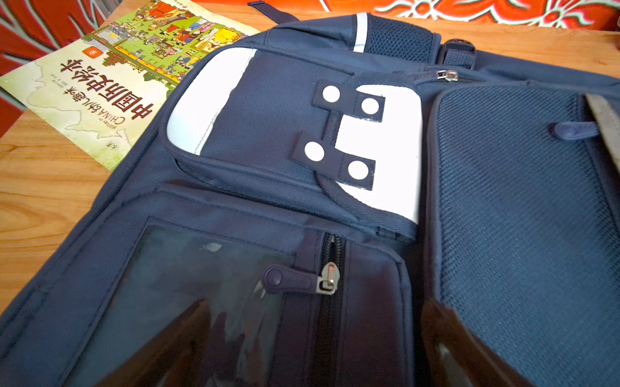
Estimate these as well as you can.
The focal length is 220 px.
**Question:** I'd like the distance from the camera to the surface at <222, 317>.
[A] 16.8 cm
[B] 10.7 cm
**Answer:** [B]

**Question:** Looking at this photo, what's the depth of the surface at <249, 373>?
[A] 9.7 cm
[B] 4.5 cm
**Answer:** [A]

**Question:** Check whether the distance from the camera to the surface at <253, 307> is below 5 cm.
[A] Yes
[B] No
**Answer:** [B]

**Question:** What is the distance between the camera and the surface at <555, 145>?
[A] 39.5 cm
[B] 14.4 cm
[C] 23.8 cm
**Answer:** [B]

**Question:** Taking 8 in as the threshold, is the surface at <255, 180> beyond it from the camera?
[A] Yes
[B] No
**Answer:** [B]

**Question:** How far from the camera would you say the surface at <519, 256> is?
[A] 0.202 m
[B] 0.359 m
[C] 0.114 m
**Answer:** [C]

